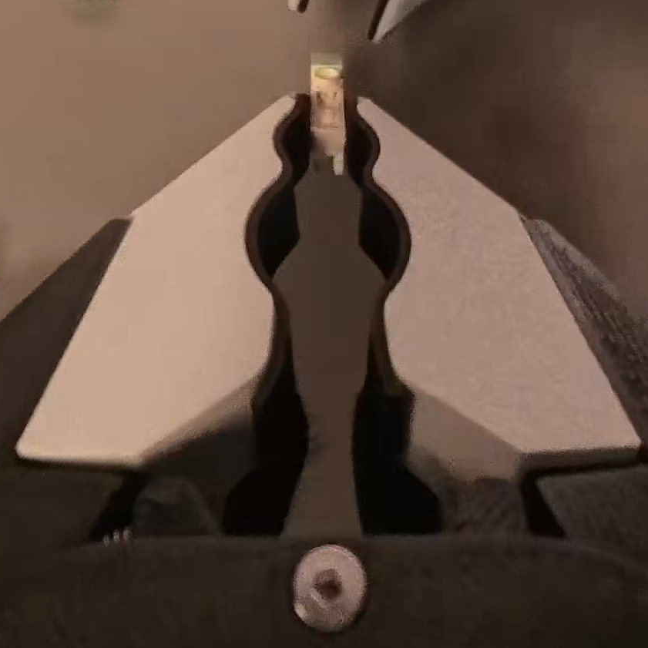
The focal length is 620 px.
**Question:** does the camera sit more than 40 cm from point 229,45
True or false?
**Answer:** False.

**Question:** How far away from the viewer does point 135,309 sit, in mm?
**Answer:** 83 mm.

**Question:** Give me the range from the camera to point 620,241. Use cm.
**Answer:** 18.6 cm.

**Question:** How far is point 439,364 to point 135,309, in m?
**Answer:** 0.039 m.

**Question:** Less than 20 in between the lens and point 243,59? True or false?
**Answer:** True.

